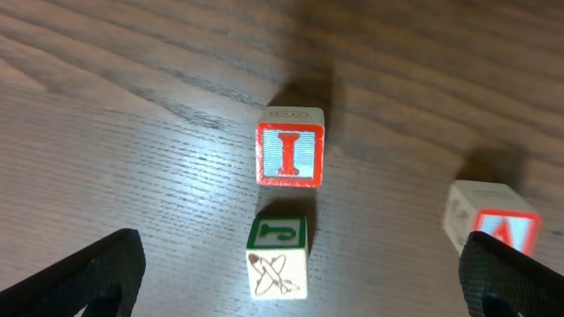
- the cube at (278, 237) width (cm): 3.0
